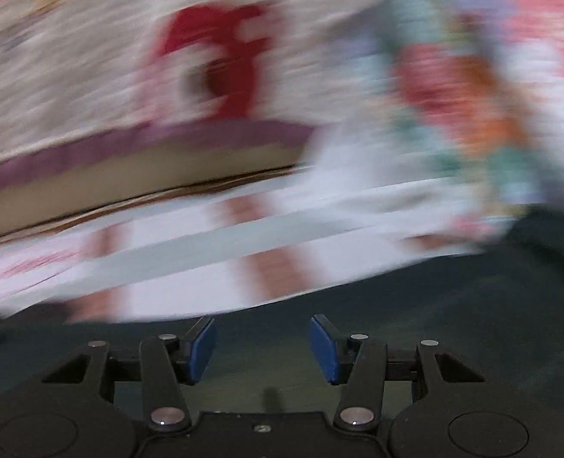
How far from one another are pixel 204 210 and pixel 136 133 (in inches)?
5.77

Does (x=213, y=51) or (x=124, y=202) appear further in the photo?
(x=124, y=202)

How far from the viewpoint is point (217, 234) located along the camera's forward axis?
39.9 centimetres

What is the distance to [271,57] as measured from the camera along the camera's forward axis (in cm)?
41.4

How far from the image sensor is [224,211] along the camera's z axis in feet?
1.442

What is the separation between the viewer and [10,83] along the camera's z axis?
0.288 m

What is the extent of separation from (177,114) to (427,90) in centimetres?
34.9

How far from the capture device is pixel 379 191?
423mm

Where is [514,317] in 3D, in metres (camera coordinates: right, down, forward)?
(0.202, 0.071, 0.218)

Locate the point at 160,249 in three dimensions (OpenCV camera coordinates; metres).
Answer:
(-0.149, 0.024, 0.377)

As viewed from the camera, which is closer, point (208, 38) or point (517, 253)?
point (517, 253)

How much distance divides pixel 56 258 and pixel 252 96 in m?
0.355

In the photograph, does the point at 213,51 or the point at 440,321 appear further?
the point at 213,51

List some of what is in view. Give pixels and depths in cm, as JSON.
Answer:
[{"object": "floral quilt", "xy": [481, 82], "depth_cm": 37.9}]

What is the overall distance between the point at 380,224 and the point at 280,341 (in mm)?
221

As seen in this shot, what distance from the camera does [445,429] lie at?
0.048m

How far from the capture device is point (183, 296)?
318mm

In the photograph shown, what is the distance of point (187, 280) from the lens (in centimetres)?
33.6
